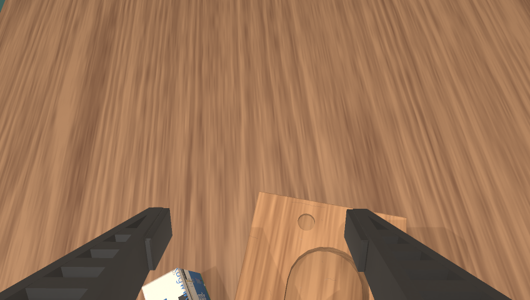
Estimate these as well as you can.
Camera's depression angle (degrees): 65°
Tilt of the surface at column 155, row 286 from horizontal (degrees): 0°
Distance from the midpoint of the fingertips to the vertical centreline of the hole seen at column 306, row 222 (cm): 2.7 cm
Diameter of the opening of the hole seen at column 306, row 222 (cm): 1.0 cm
